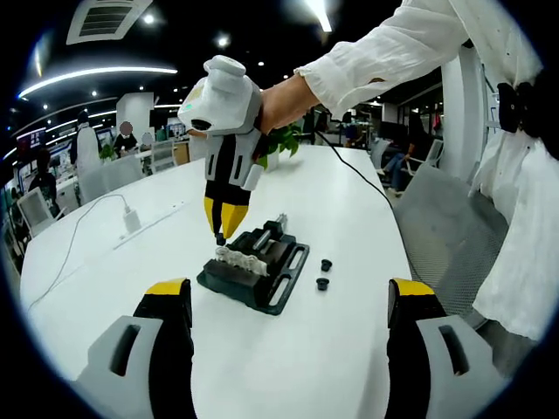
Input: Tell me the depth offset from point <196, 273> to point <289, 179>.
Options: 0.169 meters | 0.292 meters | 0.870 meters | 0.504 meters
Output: 0.504 meters
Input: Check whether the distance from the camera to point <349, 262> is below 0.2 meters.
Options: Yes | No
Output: No
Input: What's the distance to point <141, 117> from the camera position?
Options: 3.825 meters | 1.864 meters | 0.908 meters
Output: 3.825 meters
